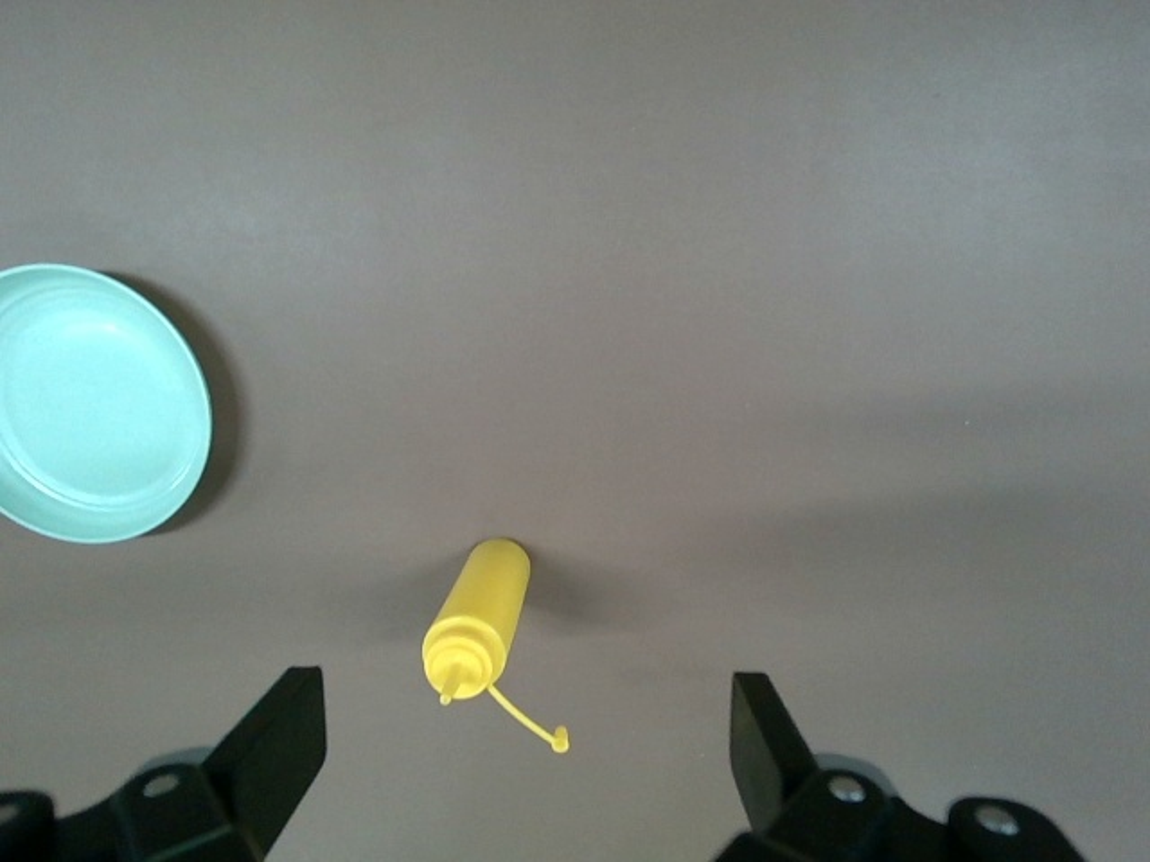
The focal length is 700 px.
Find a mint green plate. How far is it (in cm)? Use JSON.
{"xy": [105, 408], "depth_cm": 50.2}
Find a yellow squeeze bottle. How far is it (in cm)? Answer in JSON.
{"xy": [469, 638], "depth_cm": 37.8}
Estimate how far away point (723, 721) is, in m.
0.542
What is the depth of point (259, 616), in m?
0.539
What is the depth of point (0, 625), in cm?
54.9
